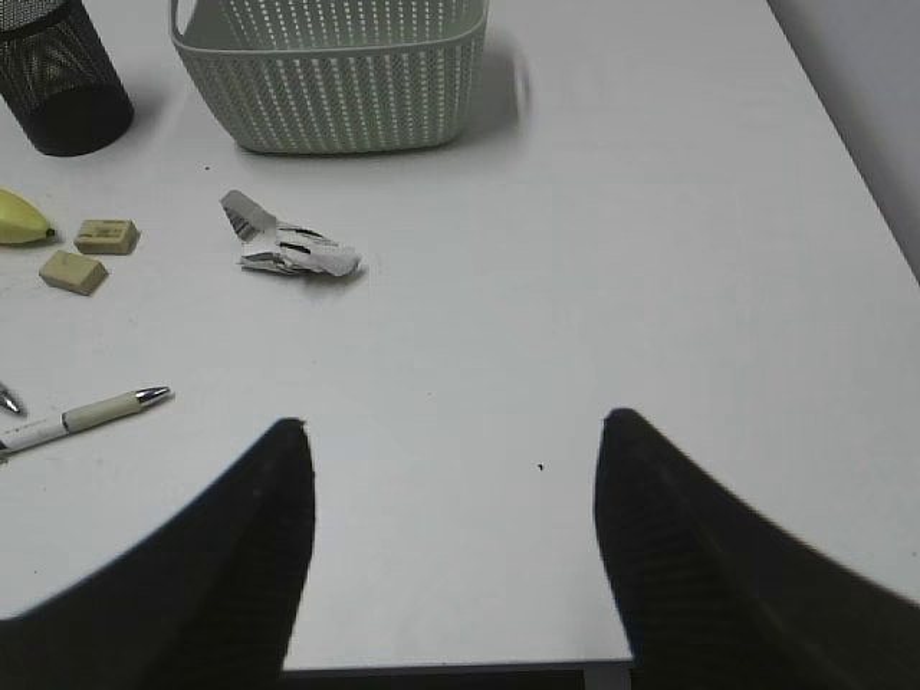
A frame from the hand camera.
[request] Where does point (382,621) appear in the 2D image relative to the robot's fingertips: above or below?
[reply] below
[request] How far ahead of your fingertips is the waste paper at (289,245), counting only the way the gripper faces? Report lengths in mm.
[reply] 323mm
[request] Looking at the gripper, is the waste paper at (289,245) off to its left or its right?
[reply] left
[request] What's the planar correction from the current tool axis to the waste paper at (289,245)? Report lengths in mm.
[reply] left 98mm / down 68mm
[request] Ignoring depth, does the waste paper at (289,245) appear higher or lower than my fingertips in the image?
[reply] higher
